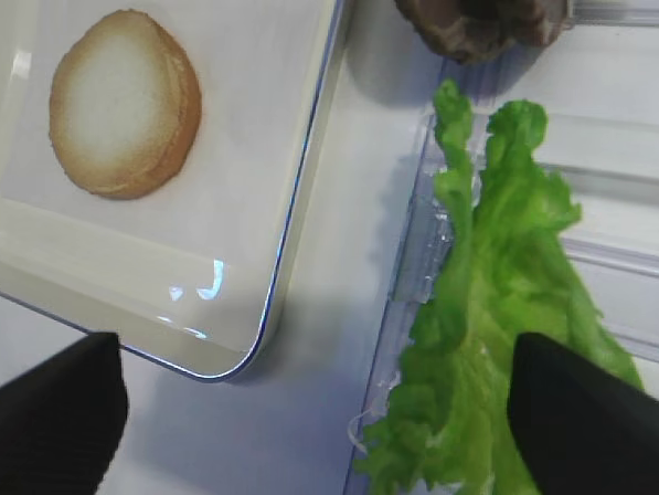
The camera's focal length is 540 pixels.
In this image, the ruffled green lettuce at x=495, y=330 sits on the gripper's right.
